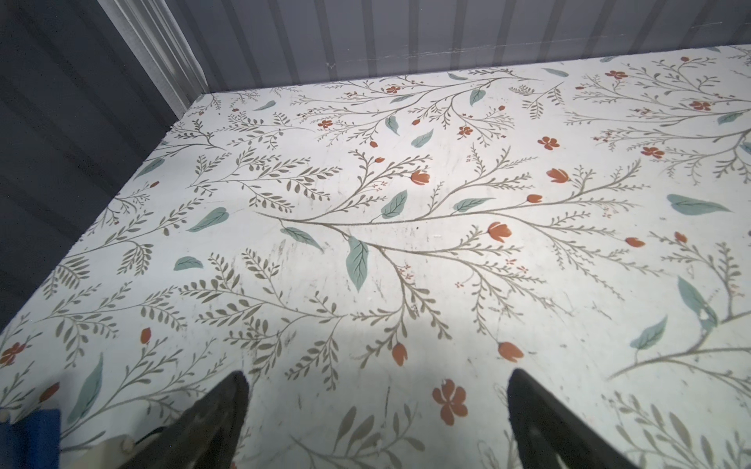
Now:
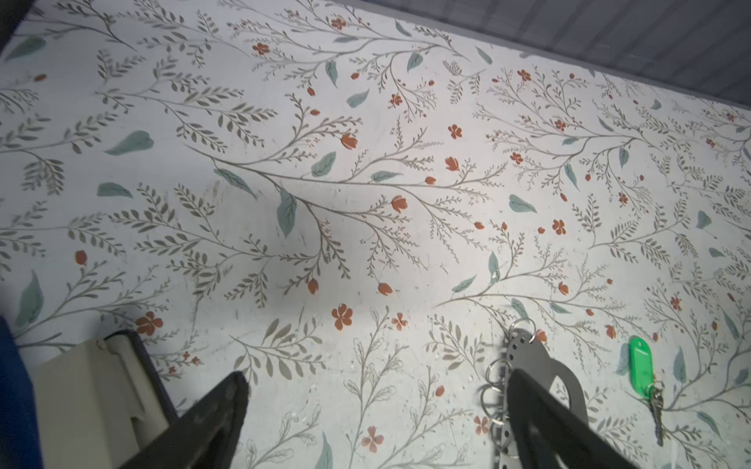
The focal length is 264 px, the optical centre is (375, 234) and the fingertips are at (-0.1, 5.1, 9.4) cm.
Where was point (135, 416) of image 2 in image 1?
out of view
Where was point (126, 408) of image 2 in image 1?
out of view
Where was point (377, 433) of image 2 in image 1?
out of view
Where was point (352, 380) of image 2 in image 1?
out of view
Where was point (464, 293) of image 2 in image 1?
[659, 351]
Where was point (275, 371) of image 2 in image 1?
out of view
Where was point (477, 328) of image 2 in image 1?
[719, 420]
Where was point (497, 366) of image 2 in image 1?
out of view
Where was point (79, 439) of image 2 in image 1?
out of view
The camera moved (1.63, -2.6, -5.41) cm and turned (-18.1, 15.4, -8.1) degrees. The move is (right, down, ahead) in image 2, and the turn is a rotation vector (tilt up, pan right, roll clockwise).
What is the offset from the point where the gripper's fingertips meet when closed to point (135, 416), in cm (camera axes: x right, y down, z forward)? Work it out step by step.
Match in image 1: out of view, so can't triangulate
Depth by eye ≈ 14.6 cm
Right of the camera ≈ -13.4 cm
Down from the camera ≈ 9.4 cm
Offset = (right, down, depth) - fingertips = (-13.4, 9.4, 14.6) - (-0.1, 5.1, 9.4) = (-13.3, 4.3, 5.2) cm
If I closed now, would that point be between the fingertips? no
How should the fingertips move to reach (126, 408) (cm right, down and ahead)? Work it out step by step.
Match in image 1: out of view, so can't triangulate
Depth by eye ≈ 14.3 cm
Right of the camera ≈ -13.5 cm
Down from the camera ≈ 8.8 cm
Offset = (right, down, depth) - fingertips = (-13.5, 8.8, 14.3) - (-0.1, 5.1, 9.4) = (-13.4, 3.7, 4.9) cm
If I closed now, would that point be between the fingertips? no
